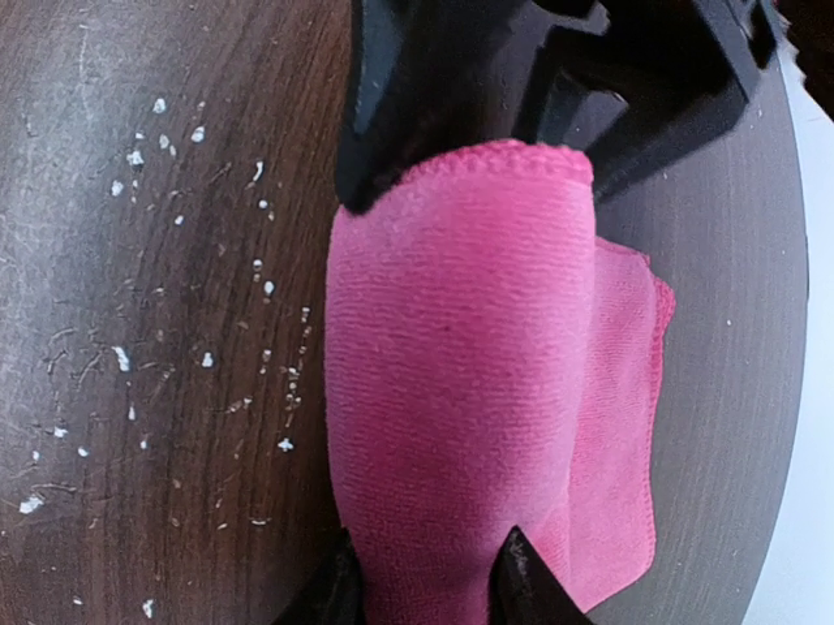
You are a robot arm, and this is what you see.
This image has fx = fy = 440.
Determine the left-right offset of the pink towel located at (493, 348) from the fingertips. Right: 1.0 centimetres.
